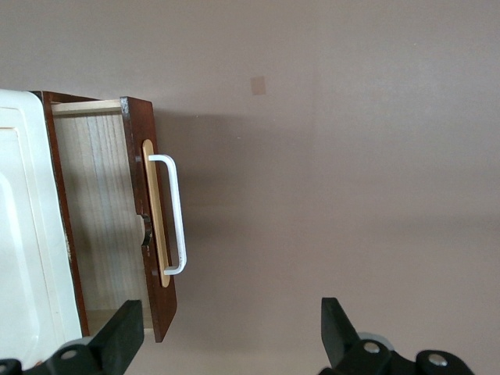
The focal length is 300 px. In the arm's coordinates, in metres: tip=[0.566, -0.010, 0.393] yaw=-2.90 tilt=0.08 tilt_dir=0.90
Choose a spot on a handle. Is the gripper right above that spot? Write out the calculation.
Handle: pixel (178, 211)
Going straight down, the gripper lands at: (258, 174)
Offset right in the picture ≈ -0.102 m
Offset up in the picture ≈ -0.025 m
Picture right, in the arm's axes = (cos(yaw), sin(yaw)) = (cos(-2.90), sin(-2.90)) = (-0.971, -0.239)
Picture up, in the arm's axes = (-sin(yaw), cos(yaw)) = (0.239, -0.971)
Move = offset right × picture right + offset up × picture up = -0.102 × (-0.971, -0.239) + (-0.025) × (0.239, -0.971) = (0.093, 0.049) m
Goal = tip + move = (0.566, -0.010) + (0.093, 0.049) = (0.659, 0.039) m
Length of the move = √(0.093² + 0.049²) = 0.105 m
Lined up (within 0.02 m)? 0.105 ≥ 0.02, so no
